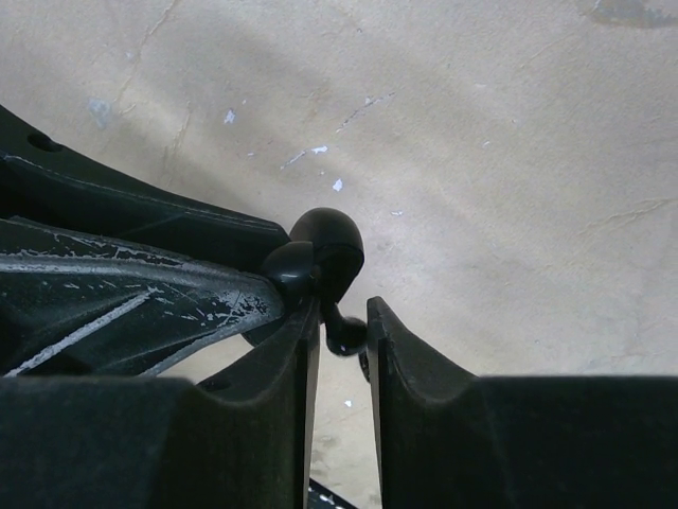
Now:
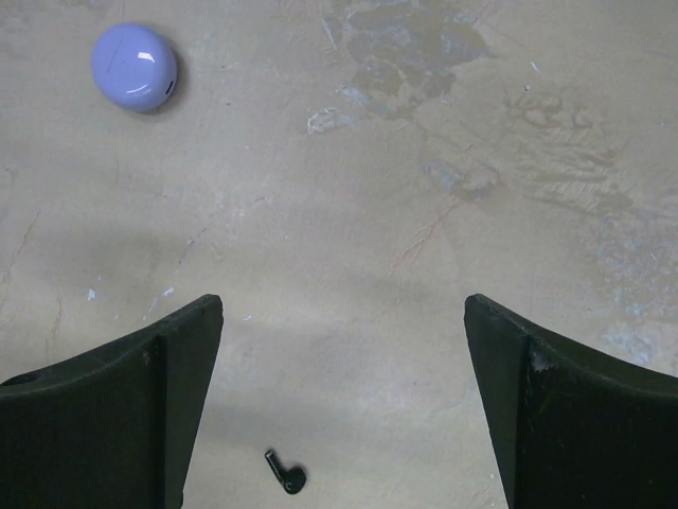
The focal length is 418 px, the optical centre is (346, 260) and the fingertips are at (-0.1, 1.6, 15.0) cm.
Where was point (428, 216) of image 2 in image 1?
[668, 188]
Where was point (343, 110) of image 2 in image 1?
out of view
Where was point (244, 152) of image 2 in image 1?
[491, 10]
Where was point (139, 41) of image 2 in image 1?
out of view
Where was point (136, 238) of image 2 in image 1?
[303, 69]
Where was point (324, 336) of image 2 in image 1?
[471, 264]
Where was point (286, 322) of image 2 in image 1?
[438, 234]
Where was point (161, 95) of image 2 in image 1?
out of view
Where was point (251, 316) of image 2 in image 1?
[402, 213]
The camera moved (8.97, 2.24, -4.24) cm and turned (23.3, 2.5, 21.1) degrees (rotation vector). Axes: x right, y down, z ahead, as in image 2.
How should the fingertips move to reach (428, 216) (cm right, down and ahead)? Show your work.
Match in image 1: (668, 188)
Lens distortion: small
With the camera's turn undone = (668, 188) rotated by (-23.3, -2.5, -21.1) degrees = (614, 254)
Parallax in x = 614 - 428 = 186 px
Pixels from centre = 614 - 346 = 268 px
Depth = (focal length × move right - pixels from centre × move ahead) / parallax = (418 × 8.97 - 268 × (-4.24)) / 186 = (3749.46 - (-1136.32)) / 186 = 4885.78 / 186 = 26.3 cm
Right of the camera = (x - centre x) × depth / focal length = (428 - 346) × 26.3 / 418 = 5.2 cm
Down from the camera = (y - centre y) × depth / focal length = (216 - 260) × 26.3 / 418 = -2.8 cm
Offset = (right, down, depth) - fingertips = (5.2, -2.8, 26.3) - (-0.1, 1.6, 15.0) = (5.3, -4.4, 11.3) cm
Would closing now pinch that exact spot? no
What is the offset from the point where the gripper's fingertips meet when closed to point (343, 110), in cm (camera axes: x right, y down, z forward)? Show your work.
Match in image 1: out of view, so can't triangulate
Estimated depth ≈ 25.5 cm
Right of the camera = (x - centre x) × depth / focal length = (343 - 346) × 25.5 / 418 = -0.2 cm
Down from the camera = (y - centre y) × depth / focal length = (110 - 260) × 25.5 / 418 = -9.2 cm
Offset = (right, down, depth) - fingertips = (-0.2, -9.2, 25.5) - (-0.1, 1.6, 15.0) = (-0.1, -10.8, 10.5) cm
Would closing now pinch that exact spot? no
